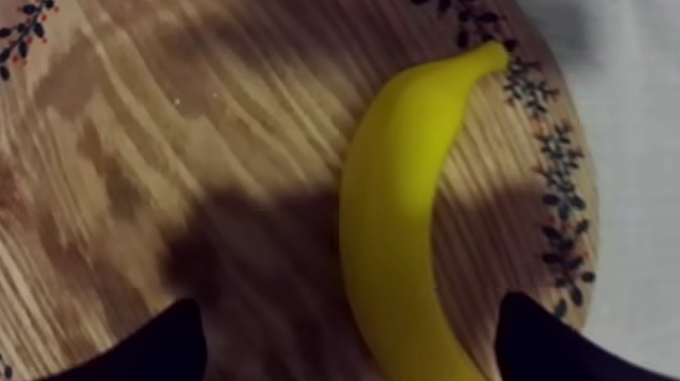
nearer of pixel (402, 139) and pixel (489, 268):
pixel (402, 139)
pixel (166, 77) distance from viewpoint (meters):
0.17
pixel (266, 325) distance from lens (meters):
0.18
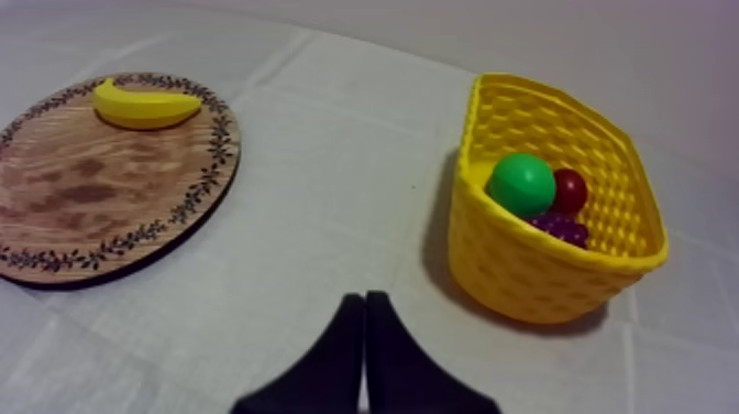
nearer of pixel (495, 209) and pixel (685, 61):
pixel (495, 209)
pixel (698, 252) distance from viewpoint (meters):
0.43
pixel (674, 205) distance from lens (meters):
0.49
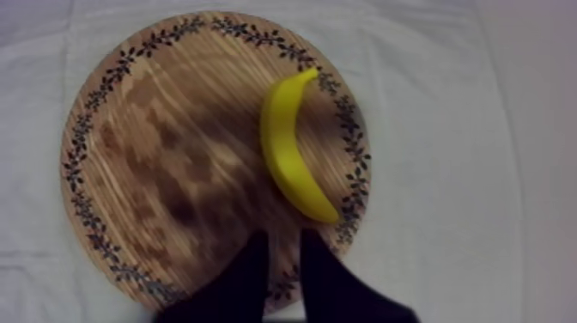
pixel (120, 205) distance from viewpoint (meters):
0.28
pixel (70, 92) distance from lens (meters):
0.28
